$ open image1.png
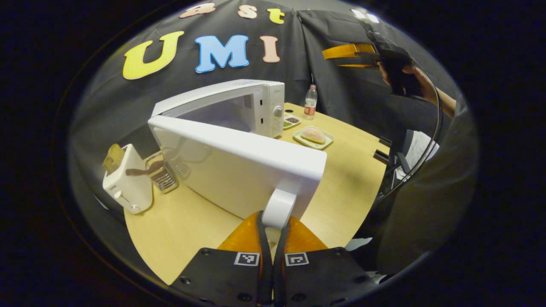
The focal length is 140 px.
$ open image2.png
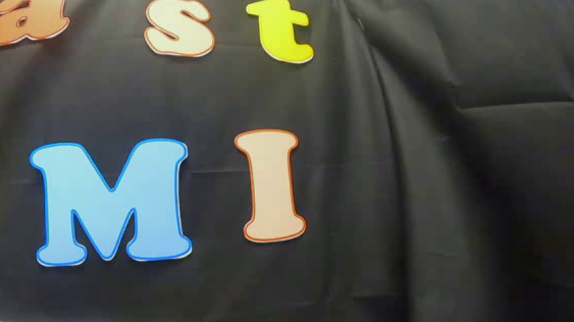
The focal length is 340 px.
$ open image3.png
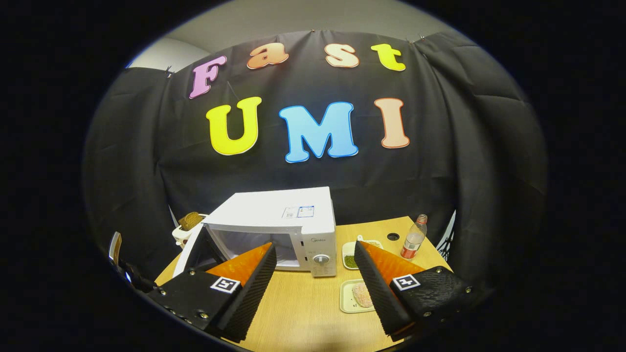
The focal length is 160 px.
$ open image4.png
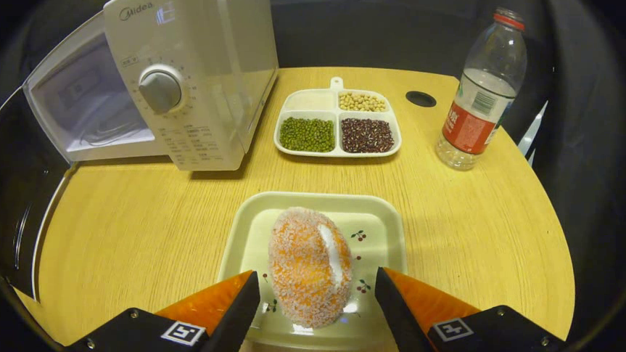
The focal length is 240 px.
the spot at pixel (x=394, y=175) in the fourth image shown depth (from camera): 0.244 m
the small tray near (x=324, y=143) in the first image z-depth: 0.553 m
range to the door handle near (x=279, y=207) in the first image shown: 0.114 m
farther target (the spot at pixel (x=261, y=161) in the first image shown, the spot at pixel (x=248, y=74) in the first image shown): the spot at pixel (x=248, y=74) in the first image shown
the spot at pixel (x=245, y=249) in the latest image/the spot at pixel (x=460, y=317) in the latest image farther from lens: the spot at pixel (x=245, y=249) in the latest image
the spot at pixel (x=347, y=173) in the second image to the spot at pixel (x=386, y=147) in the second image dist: 0.144 m
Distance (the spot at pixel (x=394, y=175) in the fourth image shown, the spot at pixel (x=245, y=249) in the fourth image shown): 0.176 m
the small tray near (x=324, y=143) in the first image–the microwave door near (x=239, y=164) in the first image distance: 0.497 m
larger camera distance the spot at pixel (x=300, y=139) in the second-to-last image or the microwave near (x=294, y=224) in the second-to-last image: the spot at pixel (x=300, y=139) in the second-to-last image
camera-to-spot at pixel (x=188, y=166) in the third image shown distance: 0.684 m
